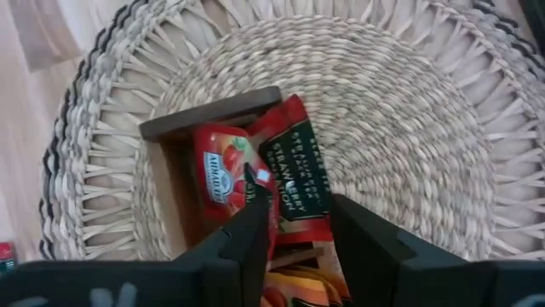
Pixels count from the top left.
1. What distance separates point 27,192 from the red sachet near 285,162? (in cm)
19.6 centimetres
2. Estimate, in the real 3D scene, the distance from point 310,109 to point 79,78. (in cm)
16.8 centimetres
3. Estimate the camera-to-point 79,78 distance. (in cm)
19.8 centimetres
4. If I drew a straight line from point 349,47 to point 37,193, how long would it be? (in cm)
24.6 centimetres
